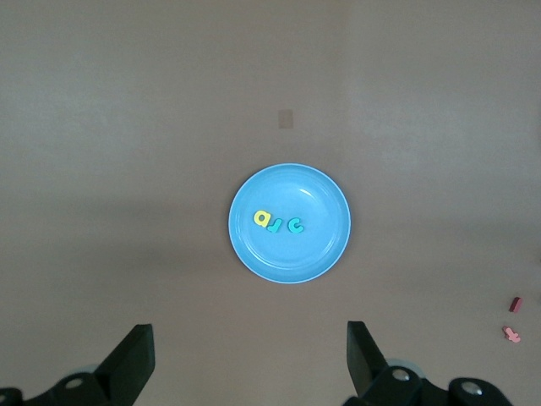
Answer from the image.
How long is a straight line from the fingertips to the blue plate at column 313, row 245? Round it.
0.40 meters
